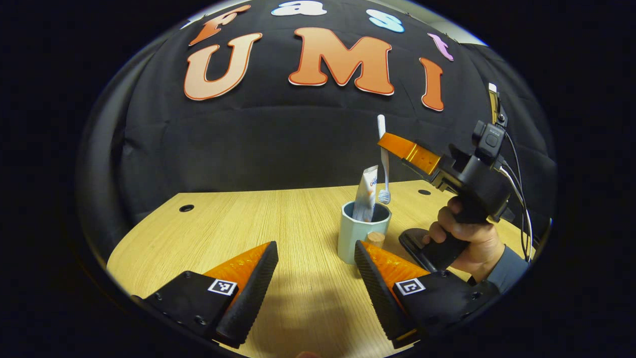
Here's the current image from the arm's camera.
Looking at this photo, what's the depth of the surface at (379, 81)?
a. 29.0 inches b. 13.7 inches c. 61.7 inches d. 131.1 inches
b
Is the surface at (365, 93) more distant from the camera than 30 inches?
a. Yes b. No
b
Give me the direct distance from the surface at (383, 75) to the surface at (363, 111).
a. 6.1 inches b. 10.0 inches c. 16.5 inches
a
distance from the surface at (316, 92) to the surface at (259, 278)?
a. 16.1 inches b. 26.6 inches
a
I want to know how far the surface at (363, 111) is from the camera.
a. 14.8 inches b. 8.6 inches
a
